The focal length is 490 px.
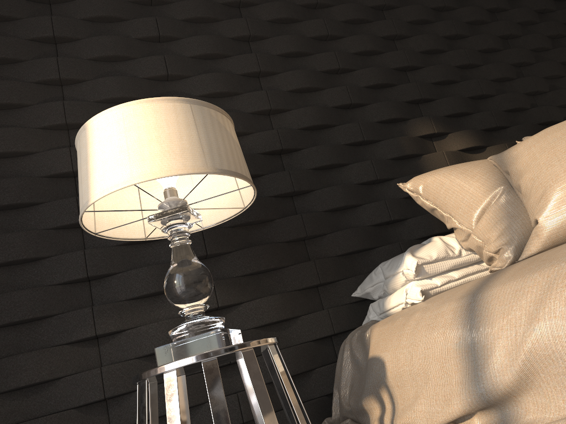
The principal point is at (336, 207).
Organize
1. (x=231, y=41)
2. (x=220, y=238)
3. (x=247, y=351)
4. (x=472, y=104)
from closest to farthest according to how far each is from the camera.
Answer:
(x=247, y=351)
(x=220, y=238)
(x=231, y=41)
(x=472, y=104)

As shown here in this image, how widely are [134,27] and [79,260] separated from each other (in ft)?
3.40

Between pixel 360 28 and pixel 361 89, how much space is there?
0.40 meters

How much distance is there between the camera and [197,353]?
1148 mm

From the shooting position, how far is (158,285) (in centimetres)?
170

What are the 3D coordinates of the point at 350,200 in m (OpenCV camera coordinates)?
(0.06, -0.03, 2.09)

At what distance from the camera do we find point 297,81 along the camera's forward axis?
2234 millimetres

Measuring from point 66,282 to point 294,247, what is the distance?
82 cm

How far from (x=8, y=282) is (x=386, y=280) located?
1.26 meters

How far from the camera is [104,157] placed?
1.17m

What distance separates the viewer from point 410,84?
2472 mm

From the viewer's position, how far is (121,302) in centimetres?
166

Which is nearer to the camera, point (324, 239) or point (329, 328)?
point (329, 328)

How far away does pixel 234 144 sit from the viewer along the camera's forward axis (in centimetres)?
132

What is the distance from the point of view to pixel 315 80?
228 centimetres

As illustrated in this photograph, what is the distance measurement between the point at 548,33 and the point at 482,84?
78 centimetres

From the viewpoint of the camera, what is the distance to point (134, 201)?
1515 millimetres

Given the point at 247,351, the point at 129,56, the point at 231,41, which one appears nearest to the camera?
the point at 247,351

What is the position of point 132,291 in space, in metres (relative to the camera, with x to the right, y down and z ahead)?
(-0.70, 0.29, 1.68)

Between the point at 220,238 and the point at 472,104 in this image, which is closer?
the point at 220,238

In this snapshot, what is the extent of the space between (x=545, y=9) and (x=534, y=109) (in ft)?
2.82

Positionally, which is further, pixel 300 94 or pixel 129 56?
pixel 300 94

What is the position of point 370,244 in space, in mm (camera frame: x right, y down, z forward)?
(144, 157, 2053)
